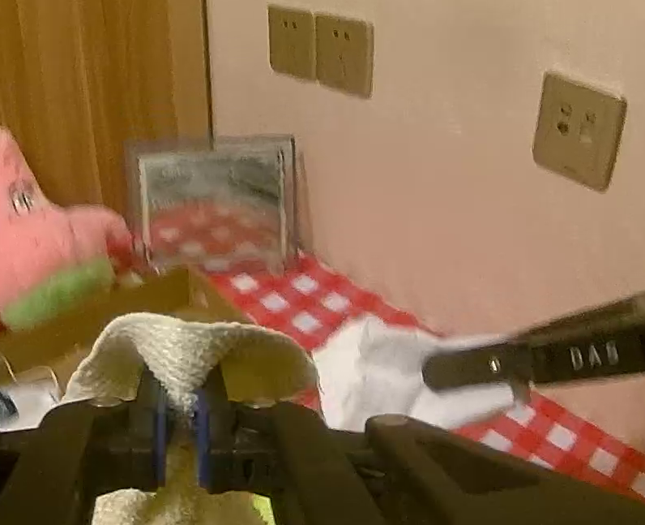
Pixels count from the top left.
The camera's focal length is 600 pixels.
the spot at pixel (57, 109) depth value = 71.5cm
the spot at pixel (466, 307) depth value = 69.5cm
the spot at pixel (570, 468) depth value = 55.6cm
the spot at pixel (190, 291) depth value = 72.5cm
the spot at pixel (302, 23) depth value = 70.6cm
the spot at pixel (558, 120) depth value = 52.6cm
